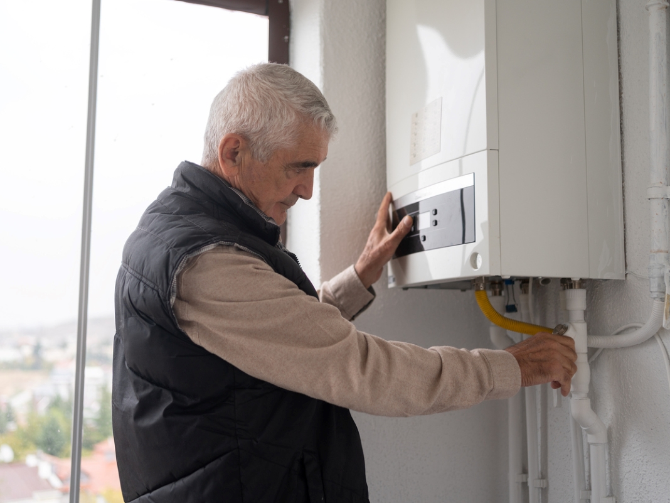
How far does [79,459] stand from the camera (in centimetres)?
126

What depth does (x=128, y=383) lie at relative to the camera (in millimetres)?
892

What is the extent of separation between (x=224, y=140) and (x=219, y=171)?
0.19 ft

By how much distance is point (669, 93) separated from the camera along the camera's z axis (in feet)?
3.36

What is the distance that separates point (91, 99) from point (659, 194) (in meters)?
1.18

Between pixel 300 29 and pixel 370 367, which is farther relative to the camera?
pixel 300 29

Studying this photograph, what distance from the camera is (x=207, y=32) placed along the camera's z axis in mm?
1481

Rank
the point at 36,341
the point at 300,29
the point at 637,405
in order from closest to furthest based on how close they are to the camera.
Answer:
the point at 637,405, the point at 36,341, the point at 300,29

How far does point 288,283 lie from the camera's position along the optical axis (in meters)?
0.84

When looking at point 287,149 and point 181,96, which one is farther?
point 181,96

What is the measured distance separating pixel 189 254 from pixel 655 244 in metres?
0.78

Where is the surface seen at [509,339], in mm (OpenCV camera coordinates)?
(402, 202, 1326)

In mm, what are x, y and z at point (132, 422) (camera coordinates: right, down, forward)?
(-307, 260, 861)

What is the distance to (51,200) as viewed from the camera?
1.29 m

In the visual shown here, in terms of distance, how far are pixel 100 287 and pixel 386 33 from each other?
0.91 meters

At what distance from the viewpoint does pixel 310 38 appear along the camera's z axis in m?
1.42

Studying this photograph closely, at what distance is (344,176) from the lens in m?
1.38

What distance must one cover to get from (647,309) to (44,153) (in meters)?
1.29

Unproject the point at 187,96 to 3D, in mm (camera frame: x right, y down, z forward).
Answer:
(-374, -392, 1438)

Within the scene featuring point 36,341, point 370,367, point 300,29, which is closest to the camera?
point 370,367

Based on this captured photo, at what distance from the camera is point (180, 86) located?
4.70 ft

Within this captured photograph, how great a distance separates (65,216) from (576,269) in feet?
3.55
